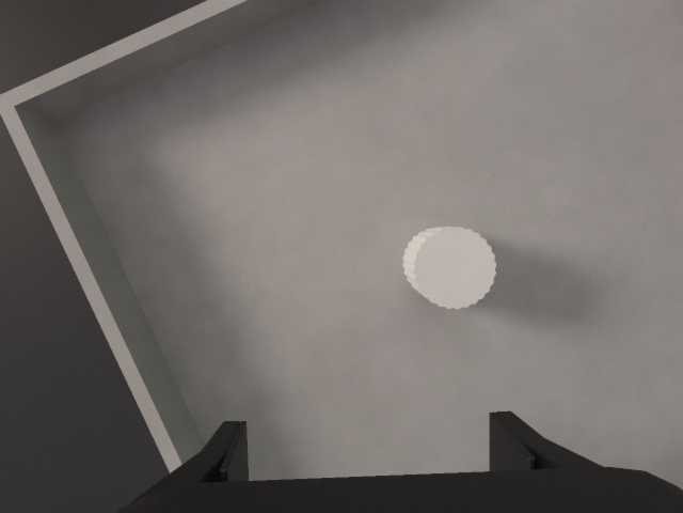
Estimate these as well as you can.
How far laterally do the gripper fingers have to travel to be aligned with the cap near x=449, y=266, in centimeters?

right: 3.1 cm

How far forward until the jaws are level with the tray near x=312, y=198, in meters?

around 0.060 m

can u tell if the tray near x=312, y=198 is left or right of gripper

left

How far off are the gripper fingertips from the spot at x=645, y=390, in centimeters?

around 13.3 cm

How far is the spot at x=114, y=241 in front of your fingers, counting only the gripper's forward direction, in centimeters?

around 6.2 cm

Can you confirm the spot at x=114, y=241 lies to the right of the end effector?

no

